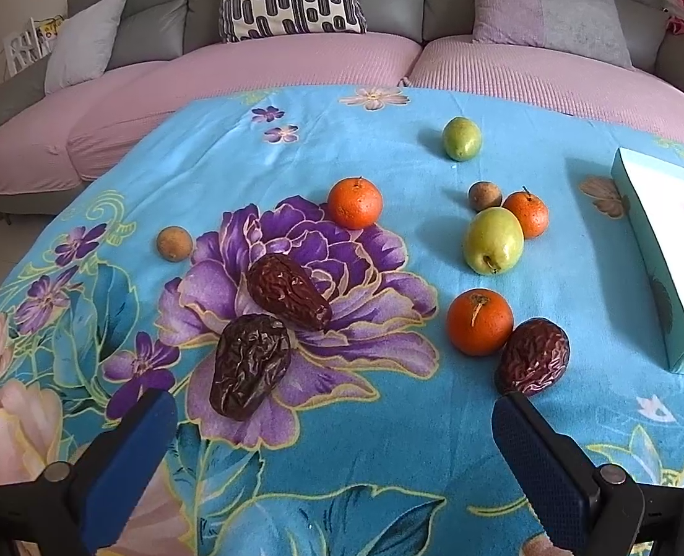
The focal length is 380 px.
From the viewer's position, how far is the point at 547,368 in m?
0.153

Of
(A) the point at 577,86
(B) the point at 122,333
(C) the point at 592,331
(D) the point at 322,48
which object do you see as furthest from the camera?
(D) the point at 322,48

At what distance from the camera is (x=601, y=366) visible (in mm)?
168

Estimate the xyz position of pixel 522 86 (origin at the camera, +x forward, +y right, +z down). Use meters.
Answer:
(0.477, 0.275, -0.289)

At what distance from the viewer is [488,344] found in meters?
0.173

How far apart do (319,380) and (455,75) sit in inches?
21.03

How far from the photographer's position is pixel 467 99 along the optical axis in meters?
0.420

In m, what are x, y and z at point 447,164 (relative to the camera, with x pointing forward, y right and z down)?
(0.321, 0.095, -0.102)

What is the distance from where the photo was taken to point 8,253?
1033mm

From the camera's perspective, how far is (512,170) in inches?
12.10

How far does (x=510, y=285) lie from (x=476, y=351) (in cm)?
6.2

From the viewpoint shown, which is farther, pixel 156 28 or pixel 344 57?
pixel 156 28

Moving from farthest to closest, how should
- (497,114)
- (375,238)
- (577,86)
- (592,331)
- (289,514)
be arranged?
(577,86) → (497,114) → (375,238) → (592,331) → (289,514)

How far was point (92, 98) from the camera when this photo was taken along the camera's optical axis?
2.494ft

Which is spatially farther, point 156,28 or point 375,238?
point 156,28

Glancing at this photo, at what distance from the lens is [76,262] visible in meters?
0.255

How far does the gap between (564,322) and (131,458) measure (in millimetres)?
215

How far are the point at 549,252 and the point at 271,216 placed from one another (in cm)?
20.0

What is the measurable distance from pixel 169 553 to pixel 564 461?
6.03 inches

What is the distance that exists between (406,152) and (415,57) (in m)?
0.618

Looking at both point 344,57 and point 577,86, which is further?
point 344,57

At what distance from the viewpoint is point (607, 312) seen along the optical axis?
0.628ft

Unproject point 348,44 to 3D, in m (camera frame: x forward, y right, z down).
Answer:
(0.674, 0.017, -0.477)
